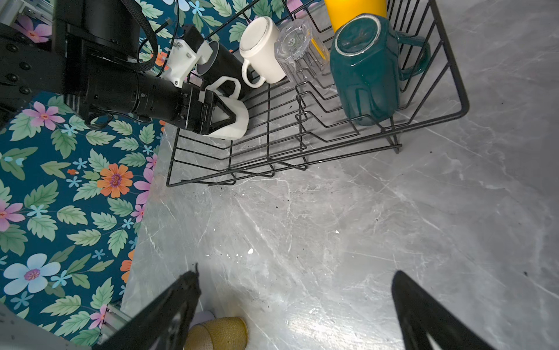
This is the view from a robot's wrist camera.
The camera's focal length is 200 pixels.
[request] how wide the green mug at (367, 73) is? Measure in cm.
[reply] 9.6 cm, roughly.
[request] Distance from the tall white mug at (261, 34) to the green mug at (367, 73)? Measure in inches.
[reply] 9.4 in or so.
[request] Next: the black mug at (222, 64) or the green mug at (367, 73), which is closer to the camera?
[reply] The green mug is closer to the camera.
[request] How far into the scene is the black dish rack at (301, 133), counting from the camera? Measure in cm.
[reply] Its depth is about 36.0 cm.
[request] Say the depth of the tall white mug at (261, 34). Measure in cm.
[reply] It's roughly 35.3 cm from the lens.
